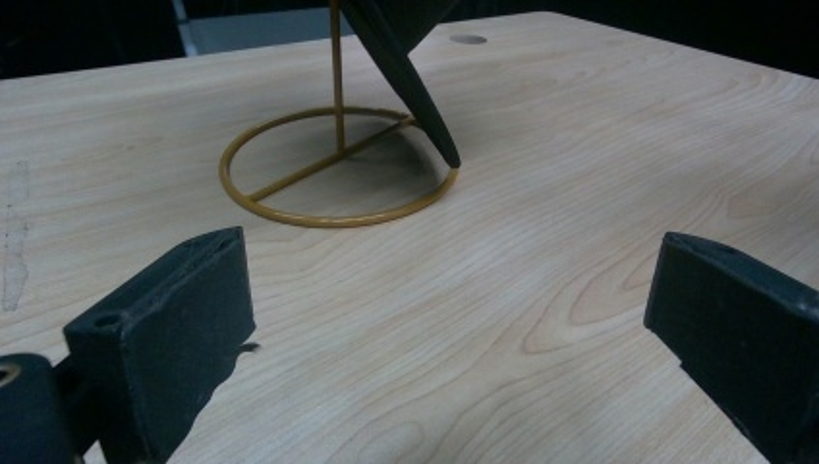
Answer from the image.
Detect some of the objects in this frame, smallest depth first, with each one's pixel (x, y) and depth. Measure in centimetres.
black plastic object: [141, 364], 6.7 cm
black plastic object: [746, 331], 7.8 cm

